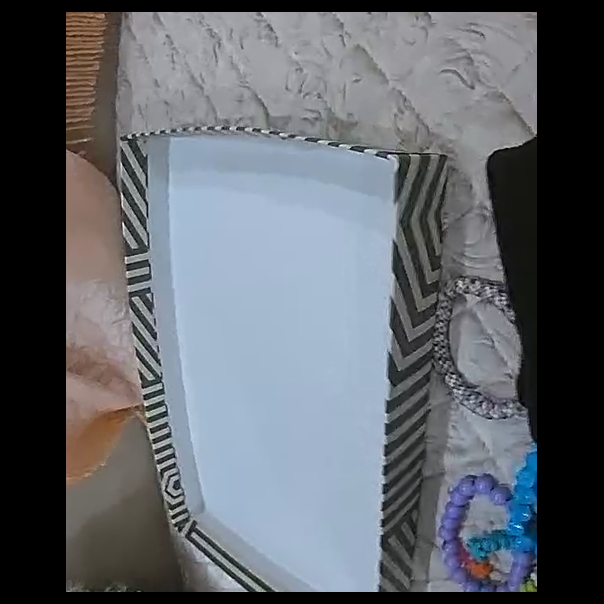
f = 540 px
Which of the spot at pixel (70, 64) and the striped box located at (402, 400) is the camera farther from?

spot at pixel (70, 64)

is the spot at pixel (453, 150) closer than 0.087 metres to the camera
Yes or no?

no

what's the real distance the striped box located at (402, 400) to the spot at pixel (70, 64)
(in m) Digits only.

0.341

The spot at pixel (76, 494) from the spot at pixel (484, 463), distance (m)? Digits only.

0.472

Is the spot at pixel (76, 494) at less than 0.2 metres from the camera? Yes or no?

no

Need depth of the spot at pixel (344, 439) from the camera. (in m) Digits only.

0.295

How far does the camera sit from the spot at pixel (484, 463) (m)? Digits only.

0.233

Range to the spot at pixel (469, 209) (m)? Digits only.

0.208

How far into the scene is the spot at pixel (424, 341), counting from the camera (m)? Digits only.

0.230

